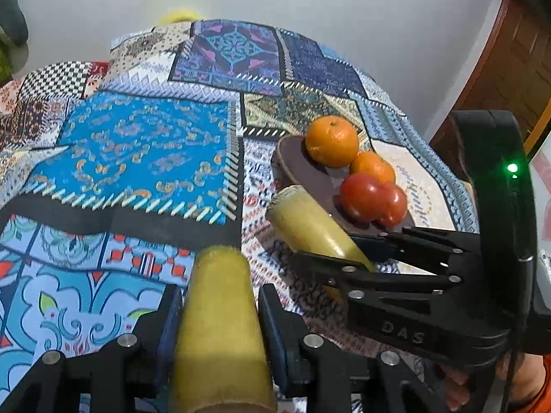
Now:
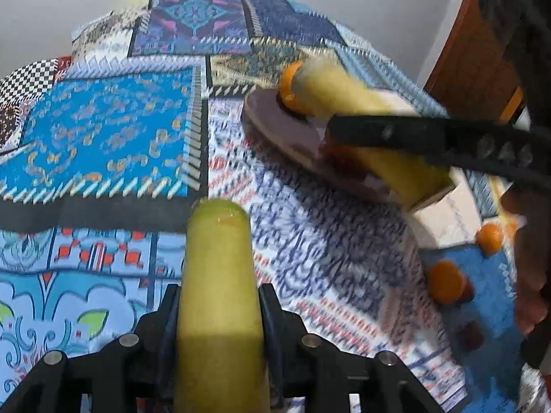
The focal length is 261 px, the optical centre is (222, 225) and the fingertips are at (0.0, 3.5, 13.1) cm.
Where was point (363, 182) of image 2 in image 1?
[368, 234]
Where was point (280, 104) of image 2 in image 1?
[305, 154]
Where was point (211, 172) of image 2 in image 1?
[245, 207]
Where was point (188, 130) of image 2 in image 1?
[227, 167]
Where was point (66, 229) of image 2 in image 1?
[118, 236]
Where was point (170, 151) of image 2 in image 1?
[212, 183]
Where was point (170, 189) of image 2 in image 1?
[211, 216]
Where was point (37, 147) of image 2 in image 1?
[86, 155]
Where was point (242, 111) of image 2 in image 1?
[272, 156]
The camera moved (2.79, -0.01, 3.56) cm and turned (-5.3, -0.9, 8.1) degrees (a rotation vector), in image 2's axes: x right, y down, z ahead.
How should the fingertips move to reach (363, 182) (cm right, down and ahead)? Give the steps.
Match in image 1: (368, 234)
Lens distortion: too large to triangulate
Depth ≈ 16.3 cm
Right of the camera ≈ 10.0 cm
Down from the camera ≈ -3.0 cm
From the fingertips = (right, down, depth) − fingertips = (10.0, -3.0, 16.3) − (0.0, 3.5, 13.1) = (10.0, -6.5, 3.2) cm
Is that point where the fingertips would close? no
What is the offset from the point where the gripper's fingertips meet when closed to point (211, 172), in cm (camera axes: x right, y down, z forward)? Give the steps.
Match in image 1: (245, 207)
Lens distortion: small
With the camera's turn undone = (245, 207) rotated by (5.3, 0.9, -8.1) degrees = (245, 179)
Disparity in x = 245 − 211 = 34 px
Pixels from centre = 245 − 222 = 23 px
Depth = (focal length × move right − pixels from centre × move ahead) / disparity = (261 × 2.79 − 23 × 3.56) / 34 = (728.19 − 81.88) / 34 = 646.31 / 34 = 19.0 cm
Right of the camera = (x − centre x) × depth / focal length = (211 − 222) × 19.0 / 261 = -0.8 cm
Down from the camera = (y − centre y) × depth / focal length = (172 − 225) × 19.0 / 261 = -3.9 cm
From the fingertips = (right, down, depth) − fingertips = (-0.8, -3.9, 19.0) − (0.0, 3.5, 13.1) = (-0.8, -7.4, 5.9) cm
Is that point where the fingertips would close? no
